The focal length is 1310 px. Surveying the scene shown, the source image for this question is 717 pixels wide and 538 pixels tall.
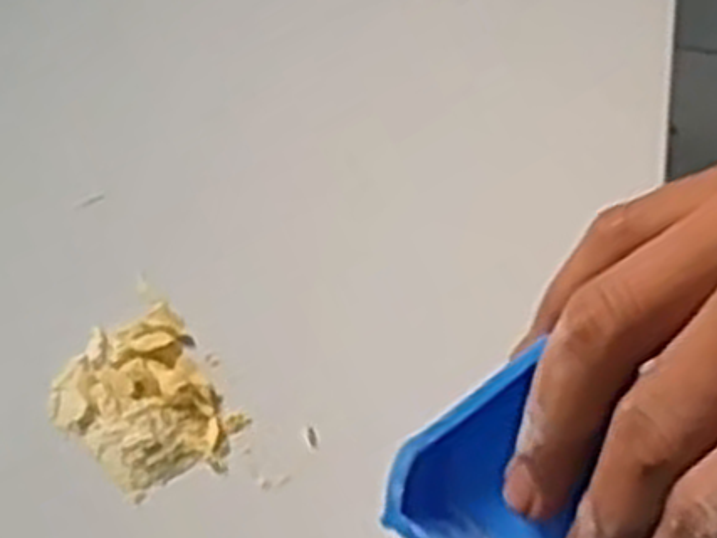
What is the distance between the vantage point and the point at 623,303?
283 mm

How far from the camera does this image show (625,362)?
283mm

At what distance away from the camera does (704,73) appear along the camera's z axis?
1571 mm

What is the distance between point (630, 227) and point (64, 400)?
16.0 centimetres

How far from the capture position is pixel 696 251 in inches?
10.96

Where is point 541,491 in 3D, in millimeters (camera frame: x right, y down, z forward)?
(41, 50, 308)

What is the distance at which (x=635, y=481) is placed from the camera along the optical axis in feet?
0.92

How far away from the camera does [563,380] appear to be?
0.29 metres

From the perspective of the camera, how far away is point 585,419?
29.2cm

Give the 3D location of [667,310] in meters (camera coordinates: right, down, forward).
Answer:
(0.064, 0.008, 0.280)

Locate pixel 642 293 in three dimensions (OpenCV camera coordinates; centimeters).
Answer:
(5.9, 0.5, 28.2)

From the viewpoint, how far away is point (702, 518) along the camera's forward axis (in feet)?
0.86

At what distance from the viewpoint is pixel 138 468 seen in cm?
35.1
